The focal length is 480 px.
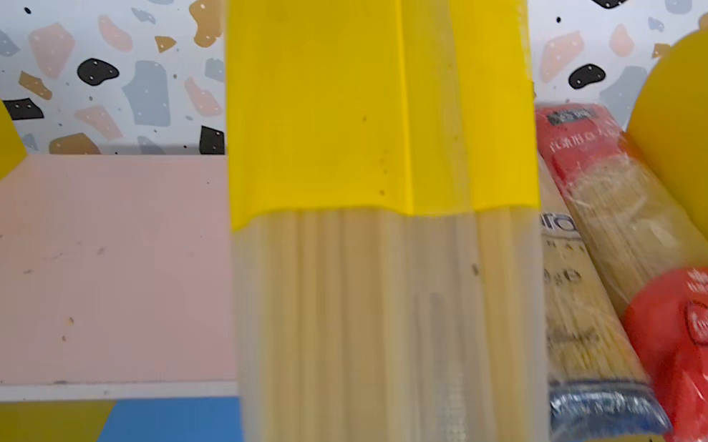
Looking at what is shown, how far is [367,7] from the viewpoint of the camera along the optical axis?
0.072 m

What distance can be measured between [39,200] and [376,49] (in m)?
0.383

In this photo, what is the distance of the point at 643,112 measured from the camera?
338 mm

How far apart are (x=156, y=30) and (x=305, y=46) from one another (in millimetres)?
471

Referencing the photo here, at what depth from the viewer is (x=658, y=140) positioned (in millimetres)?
320

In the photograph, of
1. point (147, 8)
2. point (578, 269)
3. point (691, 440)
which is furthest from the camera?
point (147, 8)

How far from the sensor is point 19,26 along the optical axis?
0.490 metres

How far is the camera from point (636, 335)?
0.733 feet

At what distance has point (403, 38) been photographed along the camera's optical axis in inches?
2.80

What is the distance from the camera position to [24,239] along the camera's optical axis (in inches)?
13.72

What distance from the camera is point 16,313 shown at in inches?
11.88

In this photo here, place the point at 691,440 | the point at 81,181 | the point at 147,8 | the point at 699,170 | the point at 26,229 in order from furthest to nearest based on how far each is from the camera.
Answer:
the point at 147,8
the point at 81,181
the point at 26,229
the point at 699,170
the point at 691,440

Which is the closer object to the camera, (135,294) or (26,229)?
(135,294)

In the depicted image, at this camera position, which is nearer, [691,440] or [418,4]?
[418,4]

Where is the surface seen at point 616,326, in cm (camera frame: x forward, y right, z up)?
(22.0, 12.7, -4.8)

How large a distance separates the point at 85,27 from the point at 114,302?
0.304 metres

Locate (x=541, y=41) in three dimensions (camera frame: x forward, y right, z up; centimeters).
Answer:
(45.5, 18.9, 16.9)

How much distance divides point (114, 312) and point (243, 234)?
0.263 metres

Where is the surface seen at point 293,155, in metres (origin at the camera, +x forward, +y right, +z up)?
(0.067, -0.008, 0.008)

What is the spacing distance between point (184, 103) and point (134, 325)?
29.7 centimetres

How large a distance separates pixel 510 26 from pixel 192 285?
271mm

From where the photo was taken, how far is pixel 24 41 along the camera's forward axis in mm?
498

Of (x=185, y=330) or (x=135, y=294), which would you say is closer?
(x=185, y=330)
